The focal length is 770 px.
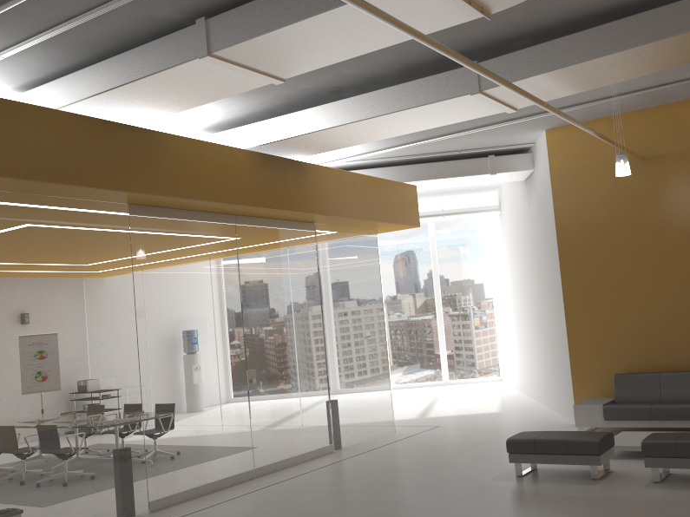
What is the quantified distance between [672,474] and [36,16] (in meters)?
7.30

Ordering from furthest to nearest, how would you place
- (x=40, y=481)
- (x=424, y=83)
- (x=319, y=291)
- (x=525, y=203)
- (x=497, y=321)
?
(x=497, y=321) → (x=525, y=203) → (x=319, y=291) → (x=424, y=83) → (x=40, y=481)

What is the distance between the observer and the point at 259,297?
993 cm

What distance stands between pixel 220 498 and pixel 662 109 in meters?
7.97

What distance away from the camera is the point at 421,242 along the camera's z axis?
20.0 meters

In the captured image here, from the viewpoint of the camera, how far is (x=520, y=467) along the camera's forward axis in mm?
8251

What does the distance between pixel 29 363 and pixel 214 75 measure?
10.3 feet

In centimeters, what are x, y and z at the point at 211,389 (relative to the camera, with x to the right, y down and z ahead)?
(-157, 153, 900)

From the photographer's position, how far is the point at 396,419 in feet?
45.4

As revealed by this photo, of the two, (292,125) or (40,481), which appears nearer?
(40,481)

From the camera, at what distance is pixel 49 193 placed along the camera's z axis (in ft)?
24.1

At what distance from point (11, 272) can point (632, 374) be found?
814 centimetres

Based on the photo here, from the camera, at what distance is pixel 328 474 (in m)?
9.25

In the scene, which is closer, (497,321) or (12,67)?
(12,67)

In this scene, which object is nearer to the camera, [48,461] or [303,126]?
[48,461]

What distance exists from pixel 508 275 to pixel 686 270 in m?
6.36

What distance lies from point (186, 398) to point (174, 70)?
378cm

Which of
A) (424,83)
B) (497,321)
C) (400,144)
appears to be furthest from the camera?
(497,321)

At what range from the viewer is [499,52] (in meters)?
8.16

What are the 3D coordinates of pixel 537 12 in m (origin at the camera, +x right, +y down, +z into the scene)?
(1.78, -2.27, 7.15)

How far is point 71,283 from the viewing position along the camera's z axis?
7562mm

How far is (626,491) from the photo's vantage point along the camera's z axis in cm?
724

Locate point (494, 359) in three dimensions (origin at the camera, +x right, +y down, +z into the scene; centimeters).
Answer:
(381, 258, 1964)
